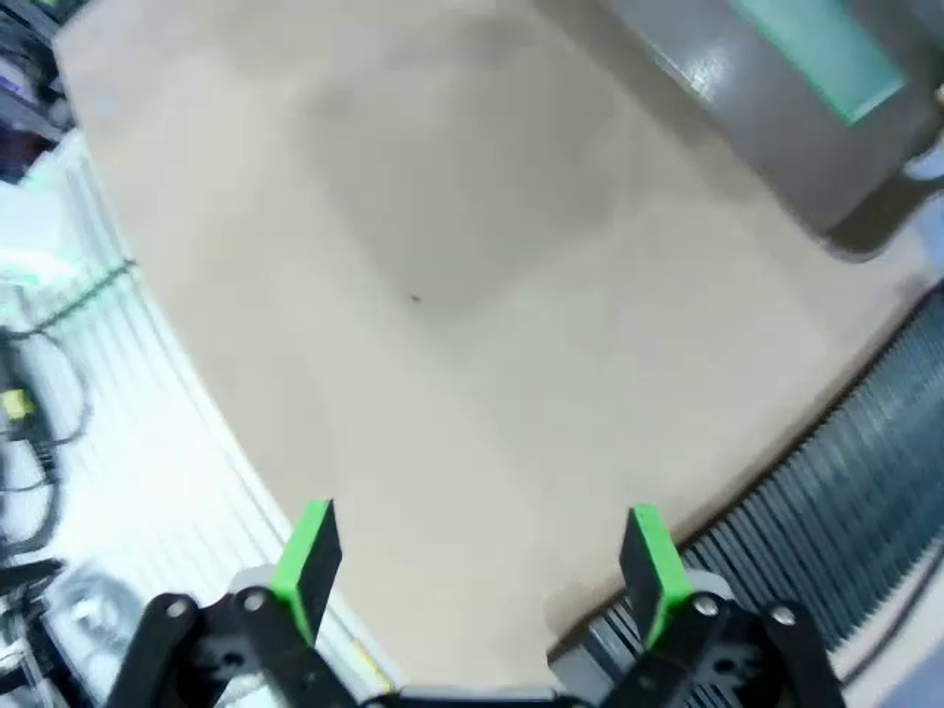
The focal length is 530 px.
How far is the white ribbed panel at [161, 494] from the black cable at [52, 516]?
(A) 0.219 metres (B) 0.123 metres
(A)

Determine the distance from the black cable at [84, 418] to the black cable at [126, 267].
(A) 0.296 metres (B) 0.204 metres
(B)

